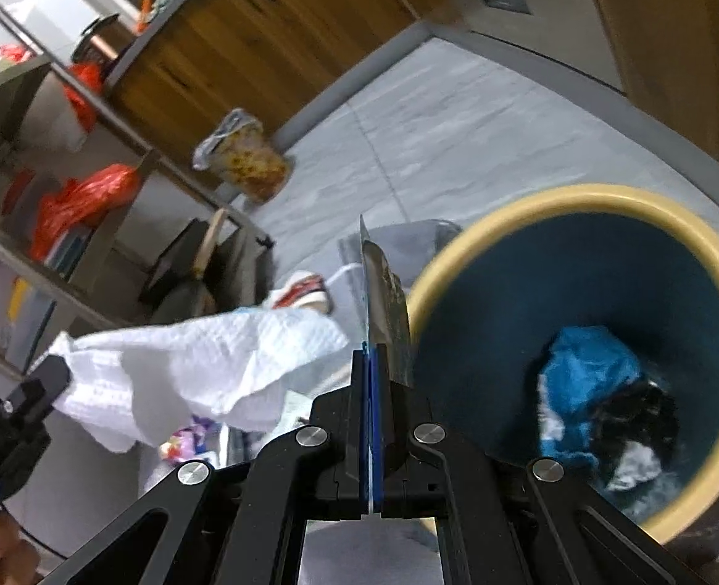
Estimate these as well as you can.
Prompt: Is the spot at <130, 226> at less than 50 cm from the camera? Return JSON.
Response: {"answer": false}

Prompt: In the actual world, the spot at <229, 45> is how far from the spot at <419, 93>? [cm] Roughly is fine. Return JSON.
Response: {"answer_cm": 73}

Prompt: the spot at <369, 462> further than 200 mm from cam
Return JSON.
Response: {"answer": false}

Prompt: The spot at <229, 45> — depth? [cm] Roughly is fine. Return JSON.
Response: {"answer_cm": 112}

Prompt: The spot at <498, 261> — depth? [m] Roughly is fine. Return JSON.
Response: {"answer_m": 0.29}

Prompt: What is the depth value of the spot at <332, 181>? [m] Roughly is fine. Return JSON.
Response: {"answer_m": 1.08}

